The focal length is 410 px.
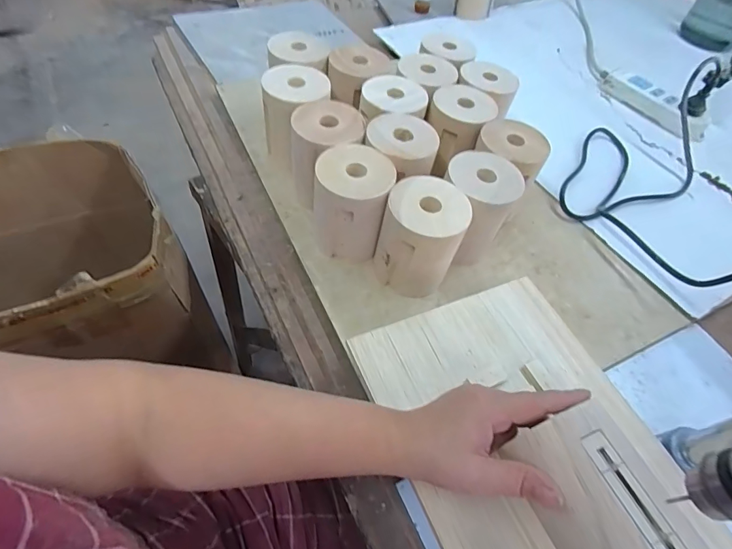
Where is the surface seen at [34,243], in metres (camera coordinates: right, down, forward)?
(-0.519, -0.049, 0.644)

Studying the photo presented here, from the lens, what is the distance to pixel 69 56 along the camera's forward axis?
1.81 meters

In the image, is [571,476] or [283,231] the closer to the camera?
[571,476]

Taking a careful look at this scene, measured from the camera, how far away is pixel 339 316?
42.5 cm

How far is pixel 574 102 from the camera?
2.218 feet

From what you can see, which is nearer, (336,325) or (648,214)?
(336,325)

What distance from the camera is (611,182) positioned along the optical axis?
580 mm

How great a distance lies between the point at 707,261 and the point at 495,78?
0.35m

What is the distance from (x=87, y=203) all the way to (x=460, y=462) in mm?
655

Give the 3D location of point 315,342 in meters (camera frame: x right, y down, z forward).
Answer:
(-0.051, 0.069, 0.416)

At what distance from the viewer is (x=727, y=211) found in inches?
22.61

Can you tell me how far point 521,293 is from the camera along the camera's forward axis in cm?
43.3

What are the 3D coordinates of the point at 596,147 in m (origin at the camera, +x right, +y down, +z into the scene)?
(0.340, -0.188, 0.616)

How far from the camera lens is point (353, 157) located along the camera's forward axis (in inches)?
16.32

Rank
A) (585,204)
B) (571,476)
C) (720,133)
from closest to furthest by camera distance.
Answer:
(571,476)
(585,204)
(720,133)

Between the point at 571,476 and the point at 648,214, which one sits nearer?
the point at 571,476

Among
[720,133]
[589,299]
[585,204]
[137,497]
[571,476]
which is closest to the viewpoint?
[571,476]

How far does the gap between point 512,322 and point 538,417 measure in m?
0.14

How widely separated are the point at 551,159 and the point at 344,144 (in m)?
0.33

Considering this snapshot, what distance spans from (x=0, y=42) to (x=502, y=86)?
2.35 meters

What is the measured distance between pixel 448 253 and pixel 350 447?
0.654ft

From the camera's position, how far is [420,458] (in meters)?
0.28

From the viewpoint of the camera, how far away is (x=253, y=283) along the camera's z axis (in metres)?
0.48
